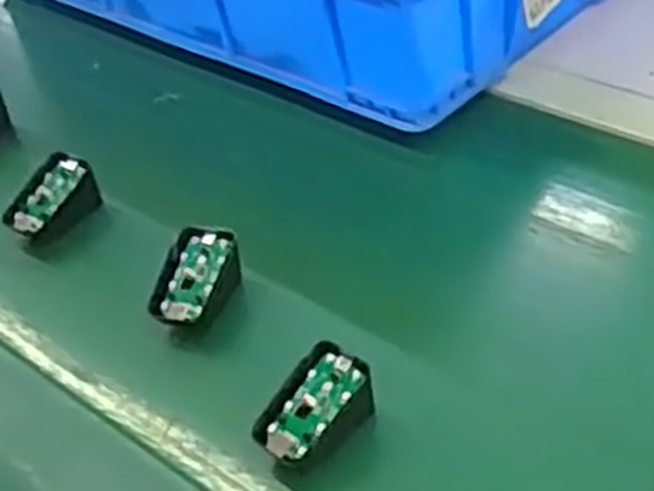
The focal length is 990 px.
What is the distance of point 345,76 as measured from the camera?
79.6 cm

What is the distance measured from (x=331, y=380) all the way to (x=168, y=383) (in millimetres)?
138

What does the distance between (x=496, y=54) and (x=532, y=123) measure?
0.077 meters

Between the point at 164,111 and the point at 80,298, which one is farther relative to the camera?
the point at 164,111

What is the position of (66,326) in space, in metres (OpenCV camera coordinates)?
(-0.182, 0.057, 0.746)

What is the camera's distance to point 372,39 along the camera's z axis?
761mm

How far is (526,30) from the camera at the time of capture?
839mm

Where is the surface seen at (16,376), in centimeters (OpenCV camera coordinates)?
(-19.0, 8.0, 65.7)

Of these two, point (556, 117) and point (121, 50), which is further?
point (121, 50)

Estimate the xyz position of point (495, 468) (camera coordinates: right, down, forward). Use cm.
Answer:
(11.0, 14.5, 64.5)

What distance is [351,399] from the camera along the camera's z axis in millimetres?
573

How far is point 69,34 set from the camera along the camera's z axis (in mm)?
1017

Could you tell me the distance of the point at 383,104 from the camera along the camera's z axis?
78.7cm

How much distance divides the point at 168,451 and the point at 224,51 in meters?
0.421

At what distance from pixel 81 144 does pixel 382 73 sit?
0.953 ft

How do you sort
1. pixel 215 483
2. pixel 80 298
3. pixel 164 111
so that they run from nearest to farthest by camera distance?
1. pixel 215 483
2. pixel 80 298
3. pixel 164 111

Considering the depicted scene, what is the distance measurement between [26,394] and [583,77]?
48.4 centimetres

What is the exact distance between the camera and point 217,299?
2.240ft

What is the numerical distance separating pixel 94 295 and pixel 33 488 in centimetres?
17.5

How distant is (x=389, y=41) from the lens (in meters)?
0.750

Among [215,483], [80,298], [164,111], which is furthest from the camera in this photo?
[164,111]

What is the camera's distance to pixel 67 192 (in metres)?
0.781
